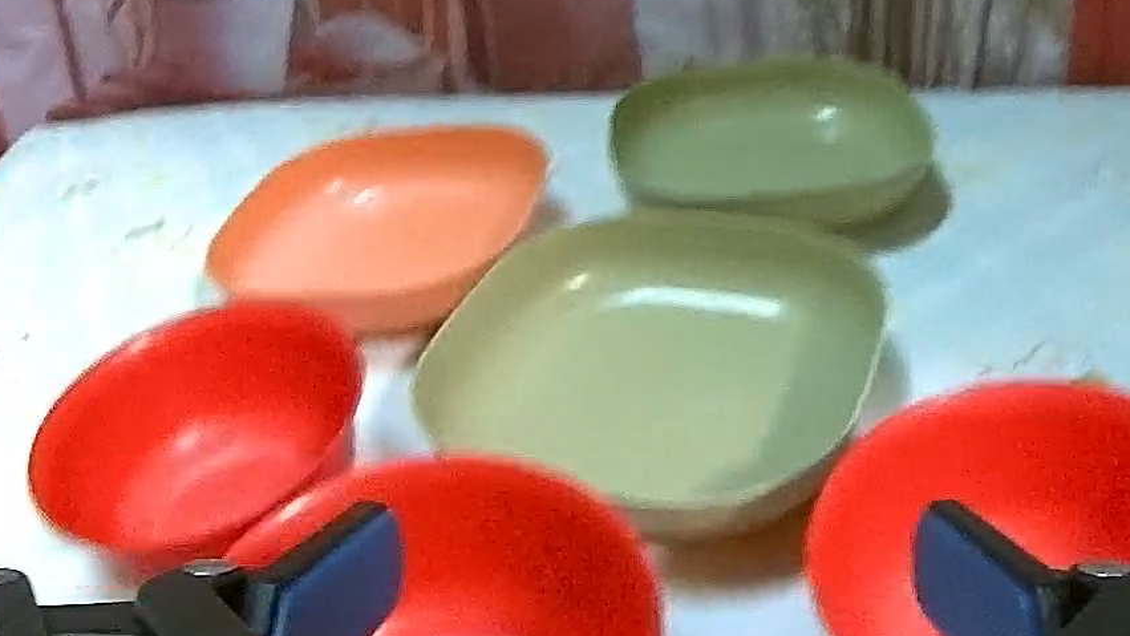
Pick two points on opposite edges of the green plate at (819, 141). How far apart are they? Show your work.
Real size ≈ 15.4 cm
Opposite edges: (611, 142), (932, 142)
Apparent size = 932 - 611 = 321 px
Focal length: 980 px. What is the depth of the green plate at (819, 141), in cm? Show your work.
Distance from the camera = focal length * real size / apparent size = 980 * 15.4 / 321 = 47.0 cm
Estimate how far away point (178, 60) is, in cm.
73.7
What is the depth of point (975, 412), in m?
0.254
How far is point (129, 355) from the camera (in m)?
0.314
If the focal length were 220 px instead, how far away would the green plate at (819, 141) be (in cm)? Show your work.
Distance from the camera = focal length * real size / apparent size = 220 * 15.4 / 321 = 10.6 cm
